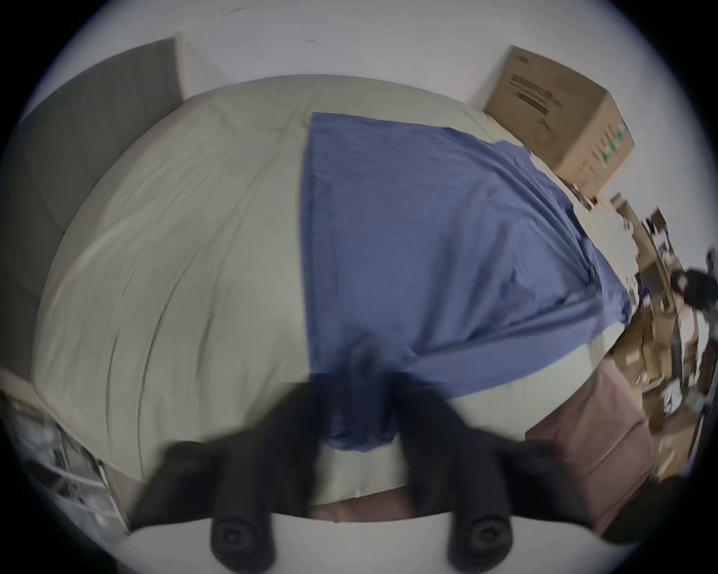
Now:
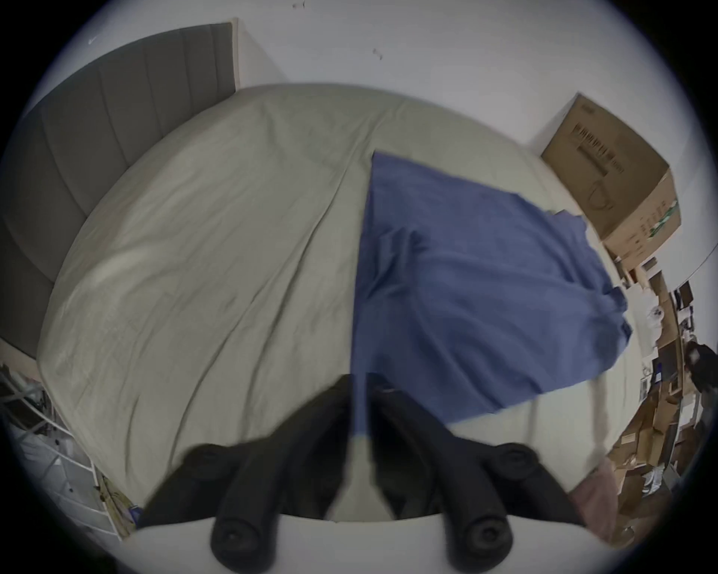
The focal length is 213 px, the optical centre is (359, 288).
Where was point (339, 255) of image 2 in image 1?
[287, 177]
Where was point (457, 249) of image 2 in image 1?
[390, 163]
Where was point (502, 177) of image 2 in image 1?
[436, 121]
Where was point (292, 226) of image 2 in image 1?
[247, 169]
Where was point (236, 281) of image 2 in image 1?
[204, 211]
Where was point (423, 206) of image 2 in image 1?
[357, 141]
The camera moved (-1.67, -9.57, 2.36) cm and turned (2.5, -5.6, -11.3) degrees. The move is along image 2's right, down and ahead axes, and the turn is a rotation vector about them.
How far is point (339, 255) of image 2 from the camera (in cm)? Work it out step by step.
Same point in image 1: (287, 177)
Lens distortion: too large to triangulate
Estimated depth ≈ 19.8 cm
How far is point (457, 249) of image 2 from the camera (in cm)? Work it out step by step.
Same point in image 1: (390, 163)
Lens distortion: too large to triangulate
Estimated depth ≈ 22.4 cm
